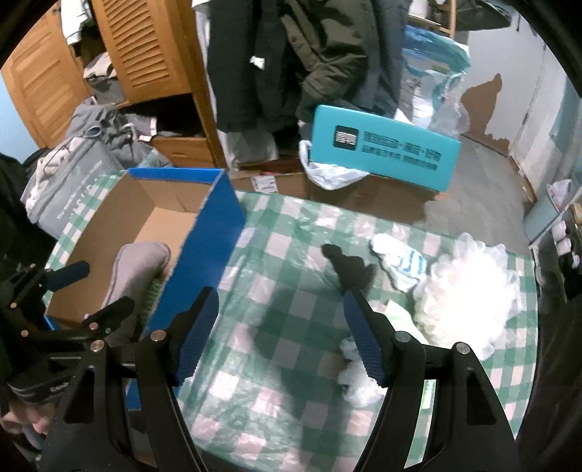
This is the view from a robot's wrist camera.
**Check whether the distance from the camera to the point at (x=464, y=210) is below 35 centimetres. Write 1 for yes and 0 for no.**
0

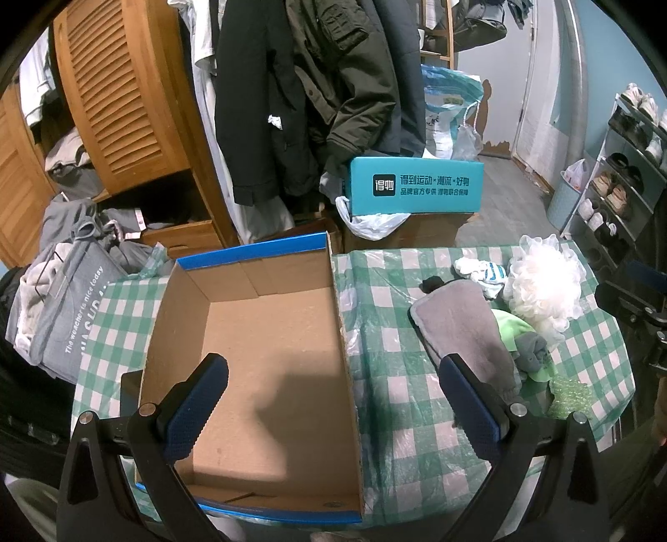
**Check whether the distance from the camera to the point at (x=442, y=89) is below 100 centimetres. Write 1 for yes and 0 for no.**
1

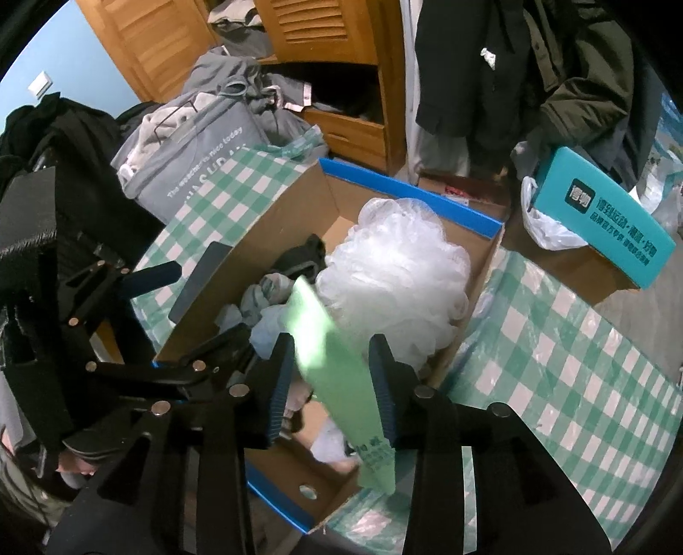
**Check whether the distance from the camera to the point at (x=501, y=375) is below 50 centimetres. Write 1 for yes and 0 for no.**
1

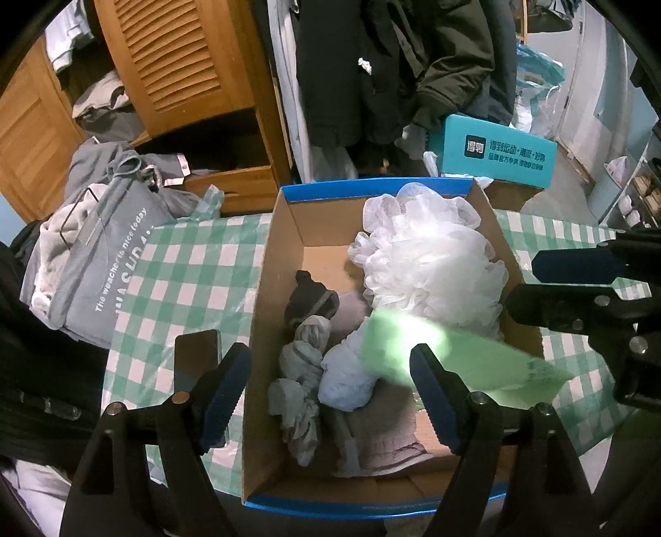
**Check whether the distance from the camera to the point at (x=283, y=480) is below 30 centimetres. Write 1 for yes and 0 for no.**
1

